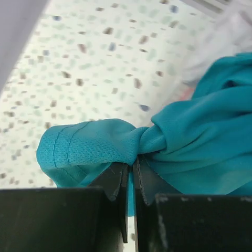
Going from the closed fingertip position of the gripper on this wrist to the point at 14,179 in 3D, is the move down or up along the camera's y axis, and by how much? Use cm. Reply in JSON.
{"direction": "down", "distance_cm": 12.8}

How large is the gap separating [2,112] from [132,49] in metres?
0.418

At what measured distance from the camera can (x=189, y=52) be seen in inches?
15.27

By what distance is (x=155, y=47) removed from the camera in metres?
0.416

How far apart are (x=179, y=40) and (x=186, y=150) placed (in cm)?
32.3

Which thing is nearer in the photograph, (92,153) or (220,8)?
(92,153)

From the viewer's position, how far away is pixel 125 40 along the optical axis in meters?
0.443

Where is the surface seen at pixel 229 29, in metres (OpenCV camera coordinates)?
(0.126, -0.117, 0.246)

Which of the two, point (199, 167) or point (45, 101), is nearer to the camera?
point (199, 167)

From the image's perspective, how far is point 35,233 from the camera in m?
0.030

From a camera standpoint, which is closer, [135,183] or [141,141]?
[135,183]

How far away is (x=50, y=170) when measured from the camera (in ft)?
0.420

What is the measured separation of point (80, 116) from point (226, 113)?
0.381m

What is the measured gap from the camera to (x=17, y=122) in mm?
571

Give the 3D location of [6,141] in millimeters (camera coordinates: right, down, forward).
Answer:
(-338, 44, 588)

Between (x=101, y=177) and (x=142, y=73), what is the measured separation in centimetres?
36.1

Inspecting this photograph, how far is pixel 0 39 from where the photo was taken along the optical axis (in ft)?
1.772

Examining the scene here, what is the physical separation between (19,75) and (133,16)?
348 millimetres

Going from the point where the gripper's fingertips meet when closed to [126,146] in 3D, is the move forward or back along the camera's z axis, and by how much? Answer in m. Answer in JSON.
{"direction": "back", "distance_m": 0.029}

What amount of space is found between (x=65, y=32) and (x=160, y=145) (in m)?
0.483

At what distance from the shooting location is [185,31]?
392 mm

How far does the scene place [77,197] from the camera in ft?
0.107

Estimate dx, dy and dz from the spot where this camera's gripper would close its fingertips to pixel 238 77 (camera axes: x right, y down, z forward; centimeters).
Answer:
(8.7, -5.9, 1.3)

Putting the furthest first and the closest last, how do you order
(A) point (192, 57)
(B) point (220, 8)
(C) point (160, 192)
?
1. (B) point (220, 8)
2. (A) point (192, 57)
3. (C) point (160, 192)

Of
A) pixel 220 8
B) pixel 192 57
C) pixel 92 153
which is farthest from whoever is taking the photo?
pixel 220 8

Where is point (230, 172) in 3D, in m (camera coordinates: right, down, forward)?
(0.076, 0.034, 0.147)

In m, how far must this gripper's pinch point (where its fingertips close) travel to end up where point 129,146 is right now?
0.030
